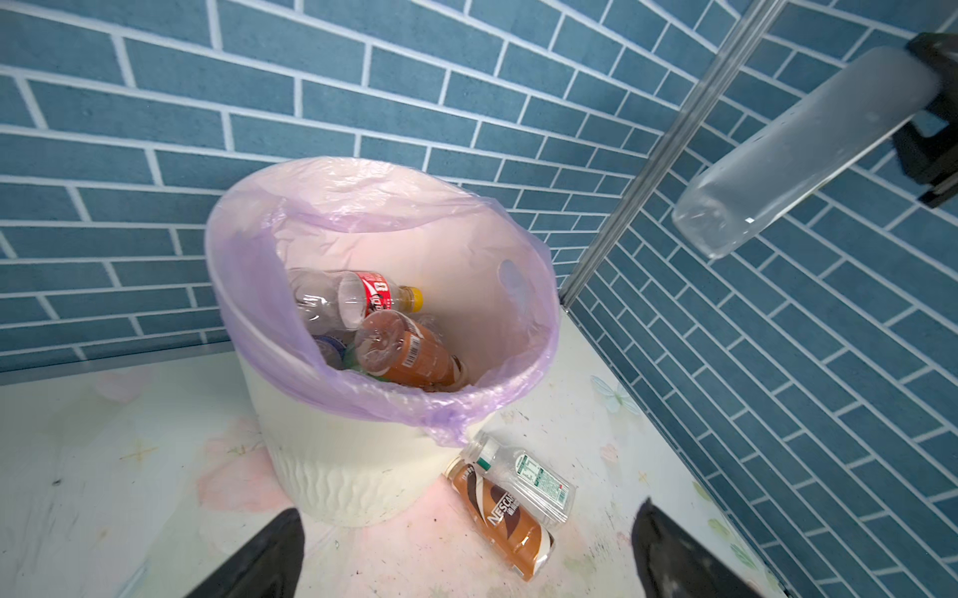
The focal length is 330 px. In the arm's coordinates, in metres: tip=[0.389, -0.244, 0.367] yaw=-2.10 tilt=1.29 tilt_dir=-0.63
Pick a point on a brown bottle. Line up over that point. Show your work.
Brown bottle: at (514, 532)
Where the gripper would land: below the image
Offset right in the image ≈ 0.170 m
Offset up in the image ≈ 0.096 m
Image right, in the arm's axes = (cos(yaw), sin(yaw)) = (cos(-2.10), sin(-2.10)) = (-0.505, -0.863)
Image up, in the arm's axes = (-sin(yaw), cos(yaw)) = (0.863, -0.505)
Move = offset right * image right + offset up * image up = 0.170 * (-0.505, -0.863) + 0.096 * (0.863, -0.505) = (-0.003, -0.195) m
Goal = tip + move = (0.389, -0.244) + (-0.003, -0.195) = (0.386, -0.439) m
Distance to move = sqrt((-0.003)^2 + (-0.195)^2) = 0.195 m
Lined up already (within 0.02 m)? 0.195 >= 0.02, so no
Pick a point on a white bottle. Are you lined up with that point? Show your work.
White bottle: at (510, 468)
Where the gripper would land: below the image
Offset right in the image ≈ 0.174 m
Offset up in the image ≈ 0.169 m
Image right, in the arm's axes = (cos(yaw), sin(yaw)) = (cos(-2.10), sin(-2.10)) = (-0.505, -0.863)
Image up, in the arm's axes = (-sin(yaw), cos(yaw)) = (0.863, -0.505)
Move = offset right * image right + offset up * image up = 0.174 * (-0.505, -0.863) + 0.169 * (0.863, -0.505) = (0.058, -0.236) m
Goal = tip + move = (0.389, -0.244) + (0.058, -0.236) = (0.447, -0.480) m
Distance to move = sqrt(0.058^2 + (-0.236)^2) = 0.243 m
Lined up (within 0.02 m)? 0.243 >= 0.02, so no
